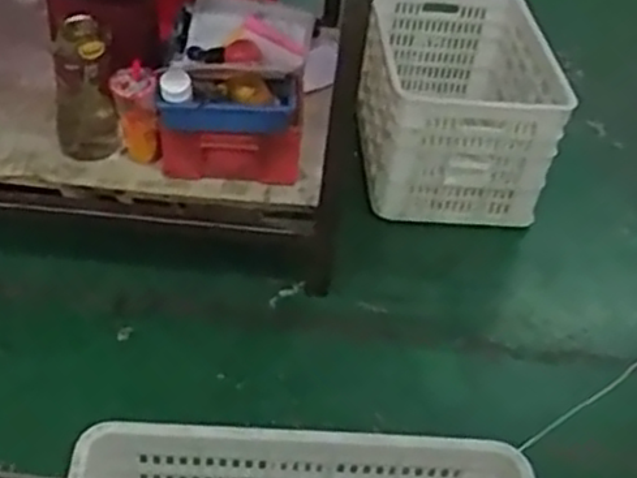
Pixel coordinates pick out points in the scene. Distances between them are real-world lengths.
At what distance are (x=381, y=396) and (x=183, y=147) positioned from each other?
21.07 inches

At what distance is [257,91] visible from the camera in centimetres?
143.7

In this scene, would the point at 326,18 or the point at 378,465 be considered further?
the point at 326,18

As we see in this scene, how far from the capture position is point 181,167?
1.485 meters

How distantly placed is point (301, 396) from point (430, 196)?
1.799 ft

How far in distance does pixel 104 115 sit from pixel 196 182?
207 mm

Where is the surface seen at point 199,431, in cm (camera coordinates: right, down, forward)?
(-14.0, 22.7, 99.2)

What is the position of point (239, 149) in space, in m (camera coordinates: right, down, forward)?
(-0.138, -0.155, 1.456)

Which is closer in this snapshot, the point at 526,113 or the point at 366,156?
the point at 526,113

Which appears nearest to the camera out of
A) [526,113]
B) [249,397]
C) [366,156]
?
[249,397]

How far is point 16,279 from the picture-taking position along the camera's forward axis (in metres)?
1.493

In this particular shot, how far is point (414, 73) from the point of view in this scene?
79.95 inches

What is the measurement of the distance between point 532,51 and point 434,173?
14.44 inches

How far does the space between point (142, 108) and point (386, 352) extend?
589 mm

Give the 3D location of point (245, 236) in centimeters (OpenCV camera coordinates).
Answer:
(-13.4, -0.5, 154.6)

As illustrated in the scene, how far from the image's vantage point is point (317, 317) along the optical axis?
4.924 ft

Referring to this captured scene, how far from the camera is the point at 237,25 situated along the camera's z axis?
151.9 centimetres

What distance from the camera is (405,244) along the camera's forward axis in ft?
5.625

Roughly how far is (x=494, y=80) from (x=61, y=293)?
1119 millimetres

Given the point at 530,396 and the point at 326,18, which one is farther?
the point at 326,18

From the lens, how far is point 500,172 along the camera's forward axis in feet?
5.580

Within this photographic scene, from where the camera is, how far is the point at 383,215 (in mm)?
1742

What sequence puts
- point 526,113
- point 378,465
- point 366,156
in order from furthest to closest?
point 366,156, point 526,113, point 378,465
